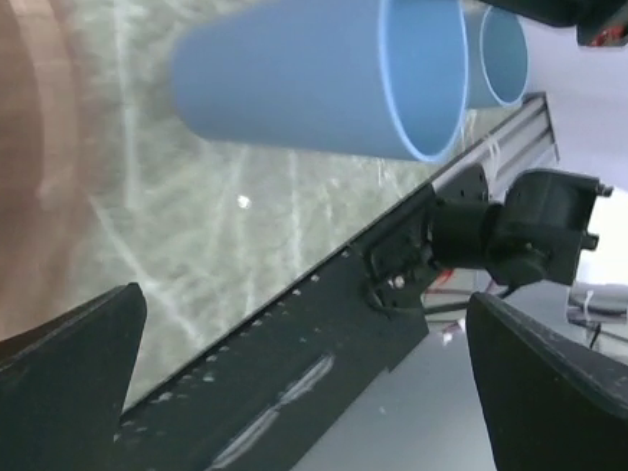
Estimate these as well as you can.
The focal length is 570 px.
> Is the gripper's aim off the cup by no more than 0.8 inches?
A: Yes
B: No
A
